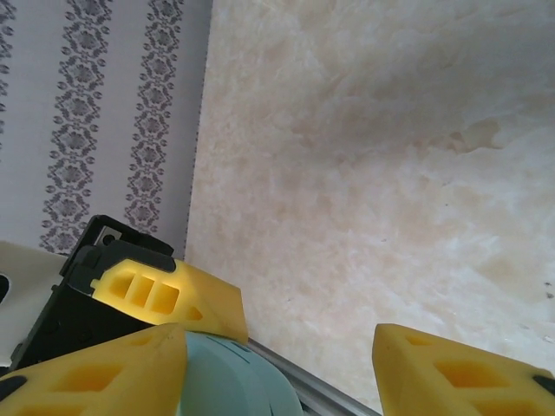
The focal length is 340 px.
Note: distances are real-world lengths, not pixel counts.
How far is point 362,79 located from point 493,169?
0.18 meters

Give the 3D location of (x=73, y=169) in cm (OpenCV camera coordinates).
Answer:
(-36.6, -7.6, 60.5)

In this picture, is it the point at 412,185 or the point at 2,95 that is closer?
the point at 412,185

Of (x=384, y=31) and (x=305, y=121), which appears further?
(x=305, y=121)

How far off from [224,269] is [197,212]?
0.475 ft

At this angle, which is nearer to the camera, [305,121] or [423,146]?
[423,146]

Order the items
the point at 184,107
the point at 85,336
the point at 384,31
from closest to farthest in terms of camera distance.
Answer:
the point at 85,336, the point at 384,31, the point at 184,107

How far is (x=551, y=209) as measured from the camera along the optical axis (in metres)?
0.25

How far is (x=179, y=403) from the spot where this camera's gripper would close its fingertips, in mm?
35

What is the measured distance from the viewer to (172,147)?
72.1 centimetres

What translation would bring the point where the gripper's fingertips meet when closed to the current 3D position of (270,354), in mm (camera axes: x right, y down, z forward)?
(-11, 164, 380)

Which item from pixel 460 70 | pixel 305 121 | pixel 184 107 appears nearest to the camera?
pixel 460 70

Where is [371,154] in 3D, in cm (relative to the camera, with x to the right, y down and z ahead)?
(10.3, -6.3, 37.5)

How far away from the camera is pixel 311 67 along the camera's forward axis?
45.5cm

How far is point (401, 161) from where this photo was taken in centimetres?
34.8

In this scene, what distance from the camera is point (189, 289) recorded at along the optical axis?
12.2 centimetres

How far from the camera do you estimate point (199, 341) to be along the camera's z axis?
10.5 centimetres

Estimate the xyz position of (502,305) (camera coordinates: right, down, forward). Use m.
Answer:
(0.181, 0.076, 0.272)

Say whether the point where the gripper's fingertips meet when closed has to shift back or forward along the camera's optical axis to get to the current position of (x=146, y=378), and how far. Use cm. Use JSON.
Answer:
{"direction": "back", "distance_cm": 2.5}

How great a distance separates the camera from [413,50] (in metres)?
0.35

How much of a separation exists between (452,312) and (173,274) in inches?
10.51

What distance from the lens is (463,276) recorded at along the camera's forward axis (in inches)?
11.63

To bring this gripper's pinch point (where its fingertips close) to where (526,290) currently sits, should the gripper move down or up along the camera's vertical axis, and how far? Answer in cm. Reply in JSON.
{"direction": "down", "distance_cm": 2.6}

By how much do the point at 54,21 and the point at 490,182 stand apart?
0.69m

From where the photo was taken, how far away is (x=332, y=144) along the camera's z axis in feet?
1.37

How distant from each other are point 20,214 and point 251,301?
1.345ft

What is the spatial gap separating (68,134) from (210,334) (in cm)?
61.9
